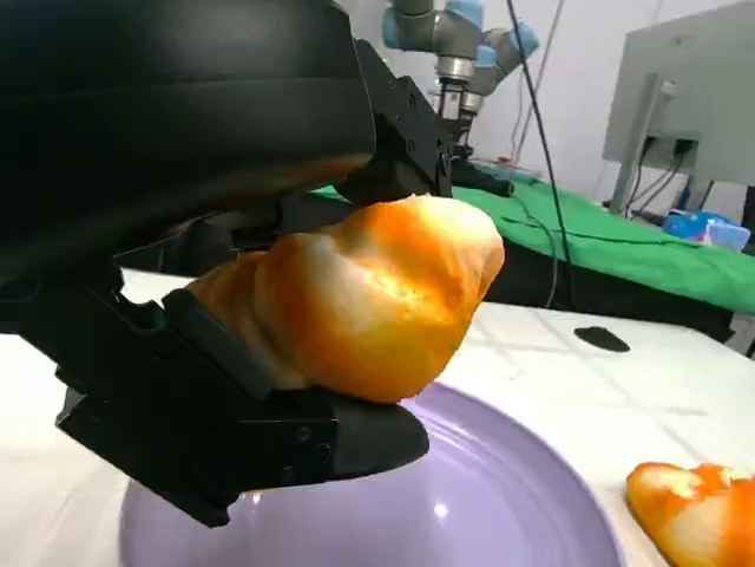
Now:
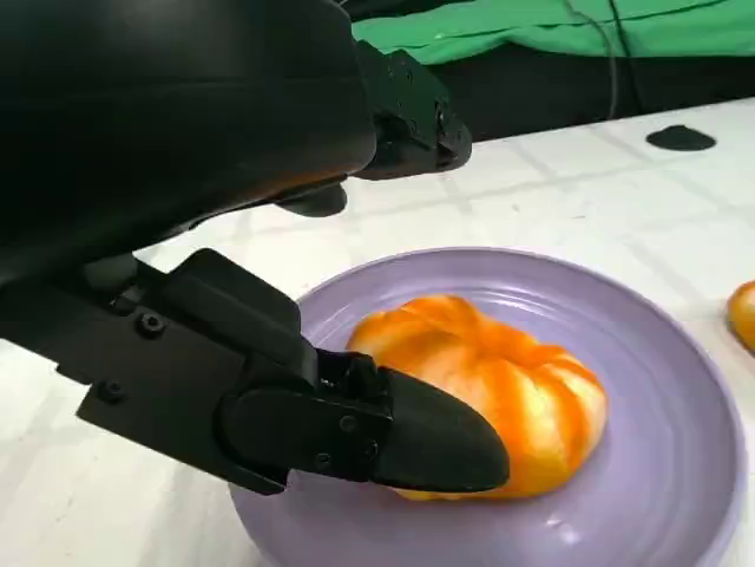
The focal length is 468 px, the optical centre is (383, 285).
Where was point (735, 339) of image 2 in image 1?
[632, 514]
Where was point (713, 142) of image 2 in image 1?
[627, 348]
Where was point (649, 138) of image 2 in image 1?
[576, 331]
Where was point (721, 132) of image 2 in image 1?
[634, 342]
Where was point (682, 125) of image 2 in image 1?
[604, 328]
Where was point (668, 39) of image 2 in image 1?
[599, 258]
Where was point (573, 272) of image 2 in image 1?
[502, 419]
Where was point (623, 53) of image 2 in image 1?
[565, 259]
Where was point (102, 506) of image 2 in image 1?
out of view
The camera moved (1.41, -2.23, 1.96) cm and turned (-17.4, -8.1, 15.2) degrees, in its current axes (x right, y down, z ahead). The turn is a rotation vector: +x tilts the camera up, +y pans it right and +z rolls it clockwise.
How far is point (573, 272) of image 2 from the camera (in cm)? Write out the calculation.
In image 1: (502, 419)
Lens distortion: small
With the camera's turn undone = (502, 419) rotated by (17.4, 8.1, -15.2) degrees = (584, 233)
Disparity in y = 233 - 272 = -39 px
Pixels from centre = 233 - 285 = -52 px
Depth = (focal length · move down - pixels from centre · move ahead) / disparity = (468 · (-2.23) - (-52) · 1.96) / (-39) = (-1043.64 - (-101.92)) / (-39) = -941.72 / (-39) = 24.1 cm
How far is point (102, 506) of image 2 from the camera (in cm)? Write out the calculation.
In image 1: out of view, so can't triangulate
Depth by eye ≈ 19.3 cm
